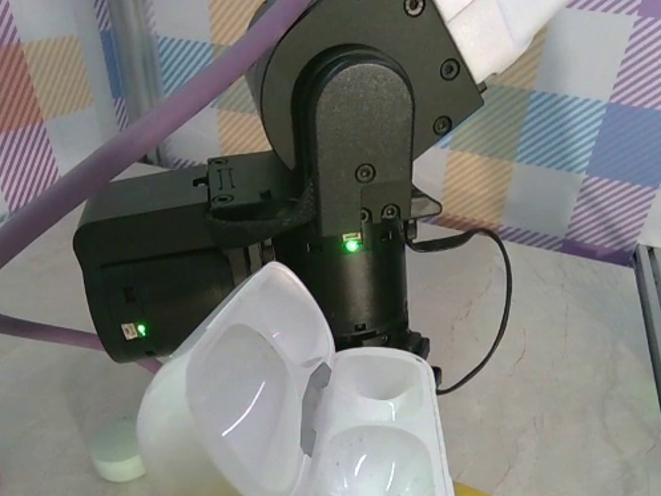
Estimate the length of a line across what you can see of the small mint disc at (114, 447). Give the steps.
Physical size ~ 3.9 cm
Opposite edges: (109, 422), (121, 482)
Apparent size = sqrt((121 - 109)**2 + (482 - 422)**2) = 61 px
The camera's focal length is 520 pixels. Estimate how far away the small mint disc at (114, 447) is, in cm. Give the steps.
Distance from the camera = focal length * physical size / apparent size = 520 * 3.9 / 61 = 33.2 cm
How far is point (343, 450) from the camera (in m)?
0.073
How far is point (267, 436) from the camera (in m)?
0.062
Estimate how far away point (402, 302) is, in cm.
22.5
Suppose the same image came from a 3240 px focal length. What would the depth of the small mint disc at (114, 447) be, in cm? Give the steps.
Distance from the camera = focal length * physical size / apparent size = 3240 * 3.9 / 61 = 207.1 cm
